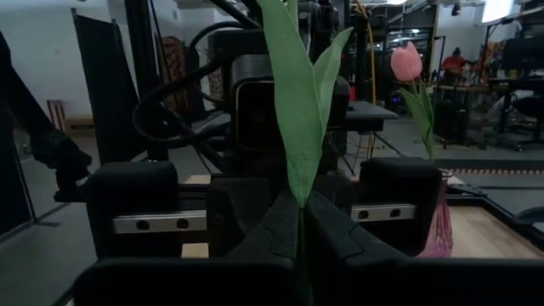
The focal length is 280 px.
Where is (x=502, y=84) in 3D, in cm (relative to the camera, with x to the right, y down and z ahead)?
(316.0, -96.6, 378.2)

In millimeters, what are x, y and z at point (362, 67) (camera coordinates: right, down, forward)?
(406, -399, 1268)

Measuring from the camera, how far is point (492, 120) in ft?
13.111

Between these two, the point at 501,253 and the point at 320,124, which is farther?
the point at 501,253

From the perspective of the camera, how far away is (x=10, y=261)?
1778 millimetres

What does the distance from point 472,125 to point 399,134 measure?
1.022 m

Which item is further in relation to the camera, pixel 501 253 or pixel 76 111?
pixel 76 111

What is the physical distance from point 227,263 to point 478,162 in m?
4.028

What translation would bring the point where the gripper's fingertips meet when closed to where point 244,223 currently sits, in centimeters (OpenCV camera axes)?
(-2.4, 1.3, 1.6)

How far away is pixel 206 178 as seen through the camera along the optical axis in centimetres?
80.8

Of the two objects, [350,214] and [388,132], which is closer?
[350,214]

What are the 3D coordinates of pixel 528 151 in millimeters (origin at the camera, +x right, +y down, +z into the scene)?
(3280, -36, 3535)

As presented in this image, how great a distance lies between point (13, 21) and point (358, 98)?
518.1 centimetres

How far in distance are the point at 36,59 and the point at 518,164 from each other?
21.782 ft

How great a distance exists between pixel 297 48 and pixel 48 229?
9.053 ft

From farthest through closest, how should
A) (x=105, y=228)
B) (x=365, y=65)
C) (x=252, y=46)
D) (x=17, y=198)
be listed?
(x=17, y=198), (x=365, y=65), (x=252, y=46), (x=105, y=228)

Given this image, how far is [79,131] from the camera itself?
4.478 metres

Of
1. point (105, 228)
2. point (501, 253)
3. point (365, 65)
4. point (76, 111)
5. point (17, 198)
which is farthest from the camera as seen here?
point (76, 111)

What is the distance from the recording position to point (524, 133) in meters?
3.807

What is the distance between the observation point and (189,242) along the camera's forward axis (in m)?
0.152

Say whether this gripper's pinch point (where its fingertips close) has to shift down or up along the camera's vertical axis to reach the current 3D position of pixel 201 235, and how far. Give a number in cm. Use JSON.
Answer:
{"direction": "down", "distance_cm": 2.6}

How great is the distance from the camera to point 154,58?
57.3 cm

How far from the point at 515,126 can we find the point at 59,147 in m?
5.077

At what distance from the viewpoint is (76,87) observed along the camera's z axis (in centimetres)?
431.4

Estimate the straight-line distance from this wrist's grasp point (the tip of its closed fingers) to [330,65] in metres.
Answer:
0.061

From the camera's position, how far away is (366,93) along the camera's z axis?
4.246 ft

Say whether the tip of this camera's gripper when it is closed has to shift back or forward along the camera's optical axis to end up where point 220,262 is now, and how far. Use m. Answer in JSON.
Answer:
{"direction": "back", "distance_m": 0.074}
